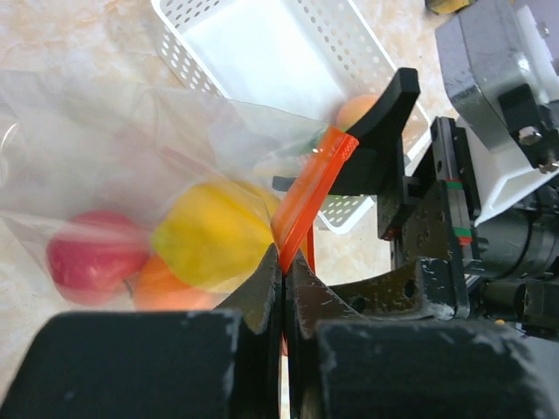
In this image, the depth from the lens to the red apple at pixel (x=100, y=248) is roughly 31 centimeters.
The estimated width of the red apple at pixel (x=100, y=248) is 8 centimeters.
